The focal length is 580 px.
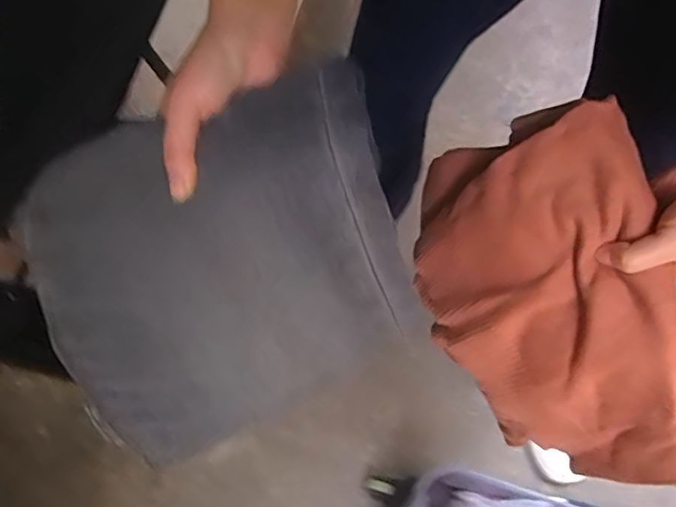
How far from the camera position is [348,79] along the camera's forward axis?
35.1 cm

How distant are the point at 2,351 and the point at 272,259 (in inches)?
30.32

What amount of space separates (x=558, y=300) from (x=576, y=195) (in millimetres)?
81

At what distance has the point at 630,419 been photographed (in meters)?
0.442

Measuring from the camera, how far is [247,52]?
0.357 meters

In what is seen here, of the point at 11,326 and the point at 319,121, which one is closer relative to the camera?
the point at 319,121

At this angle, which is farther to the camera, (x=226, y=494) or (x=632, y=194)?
(x=226, y=494)

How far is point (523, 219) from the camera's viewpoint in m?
0.462

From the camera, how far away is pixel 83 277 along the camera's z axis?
375mm

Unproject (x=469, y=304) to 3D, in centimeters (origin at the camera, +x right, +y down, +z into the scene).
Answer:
(10.9, 4.3, 49.8)

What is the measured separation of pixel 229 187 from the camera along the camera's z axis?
0.345 meters

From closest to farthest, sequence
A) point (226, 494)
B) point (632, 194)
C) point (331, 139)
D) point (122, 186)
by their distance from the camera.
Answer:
point (331, 139) < point (122, 186) < point (632, 194) < point (226, 494)

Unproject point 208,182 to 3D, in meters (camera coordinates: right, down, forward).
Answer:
(-0.079, -0.044, 0.350)

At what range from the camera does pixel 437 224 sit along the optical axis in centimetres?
53.3

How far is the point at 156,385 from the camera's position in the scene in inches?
15.80

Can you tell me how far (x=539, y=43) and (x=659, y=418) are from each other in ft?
3.662

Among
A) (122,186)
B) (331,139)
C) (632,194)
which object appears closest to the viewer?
(331,139)

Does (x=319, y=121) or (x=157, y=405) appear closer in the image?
(x=319, y=121)

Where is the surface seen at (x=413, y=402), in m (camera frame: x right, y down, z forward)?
(0.128, 0.256, 1.013)

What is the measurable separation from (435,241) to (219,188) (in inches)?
9.82

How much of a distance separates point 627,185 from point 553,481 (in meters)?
0.705

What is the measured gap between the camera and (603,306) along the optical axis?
16.81 inches

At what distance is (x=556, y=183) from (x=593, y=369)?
0.452 feet
